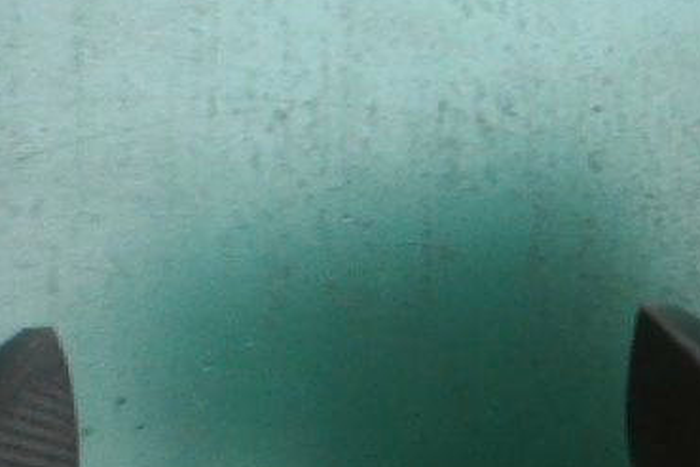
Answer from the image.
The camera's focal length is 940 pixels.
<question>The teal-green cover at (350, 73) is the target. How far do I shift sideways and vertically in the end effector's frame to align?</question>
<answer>Right by 5mm and down by 35mm.</answer>
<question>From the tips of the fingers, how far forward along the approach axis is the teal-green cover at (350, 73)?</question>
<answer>About 257mm.</answer>
